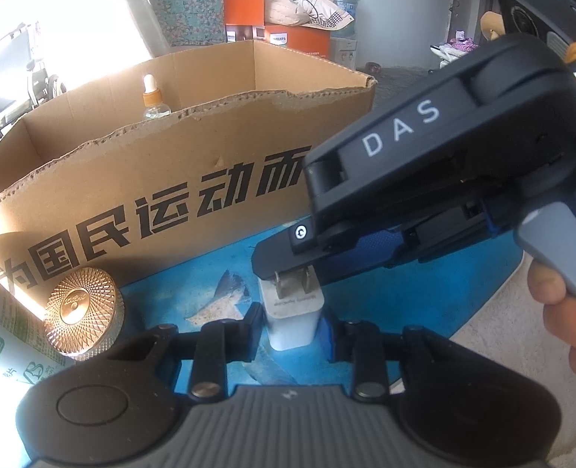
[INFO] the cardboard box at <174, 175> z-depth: 0.145 metres
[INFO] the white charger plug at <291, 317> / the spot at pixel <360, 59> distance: 2.895 metres
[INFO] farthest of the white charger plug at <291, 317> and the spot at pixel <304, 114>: the spot at pixel <304, 114>
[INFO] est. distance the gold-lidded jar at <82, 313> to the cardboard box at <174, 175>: 0.096 metres
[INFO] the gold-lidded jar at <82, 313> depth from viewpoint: 0.120 metres
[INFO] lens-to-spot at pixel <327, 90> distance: 0.152 metres
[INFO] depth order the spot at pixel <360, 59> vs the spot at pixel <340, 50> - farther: the spot at pixel <360, 59>
